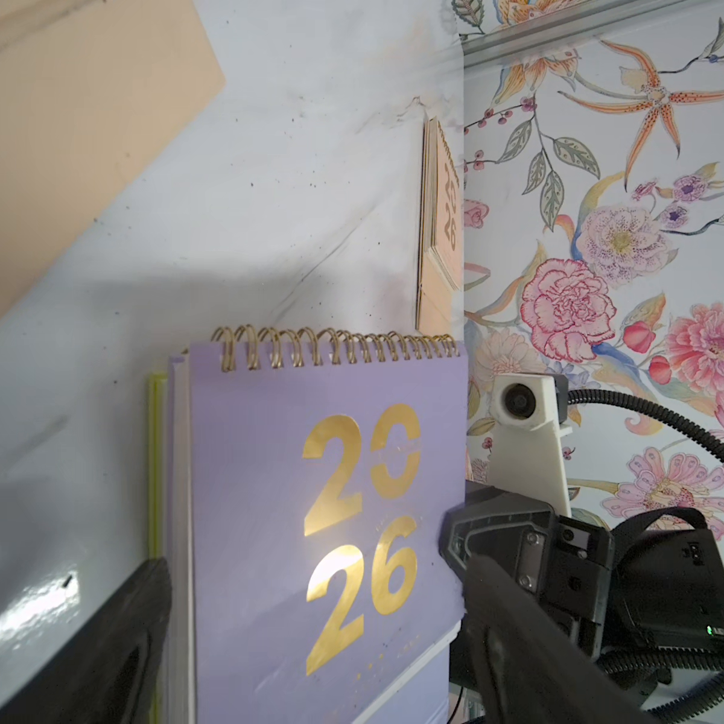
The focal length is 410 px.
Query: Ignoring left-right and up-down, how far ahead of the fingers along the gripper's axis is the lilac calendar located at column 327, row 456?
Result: Roughly 0.047 m ahead of the tips.
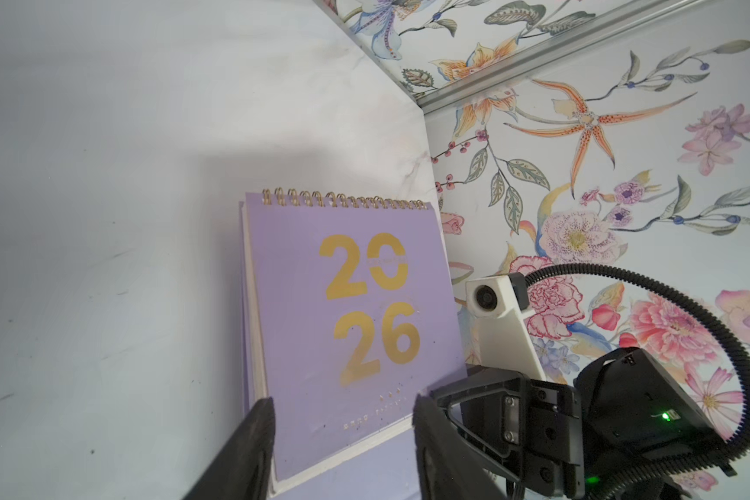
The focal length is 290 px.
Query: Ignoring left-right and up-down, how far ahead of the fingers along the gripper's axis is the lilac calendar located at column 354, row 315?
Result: Roughly 0.070 m ahead of the tips.
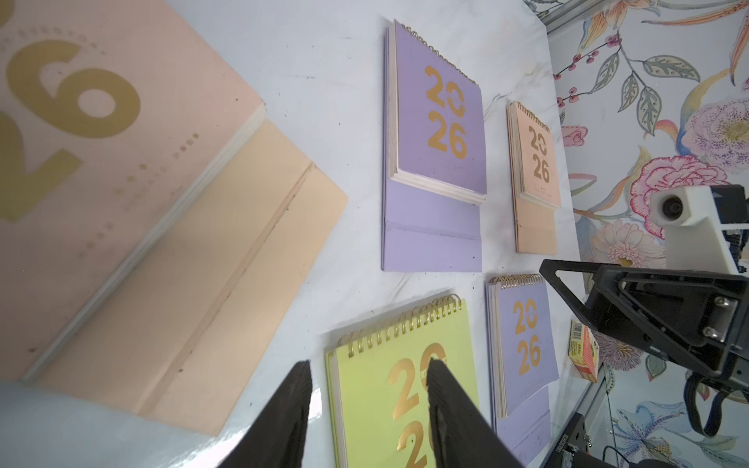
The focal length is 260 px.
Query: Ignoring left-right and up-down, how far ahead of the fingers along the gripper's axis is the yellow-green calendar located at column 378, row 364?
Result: Roughly 0.063 m ahead of the tips.
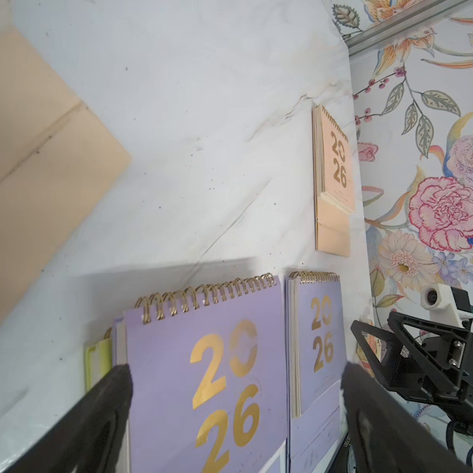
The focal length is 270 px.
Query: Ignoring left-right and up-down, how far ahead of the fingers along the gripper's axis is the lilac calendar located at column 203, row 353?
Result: Roughly 0.049 m ahead of the tips.
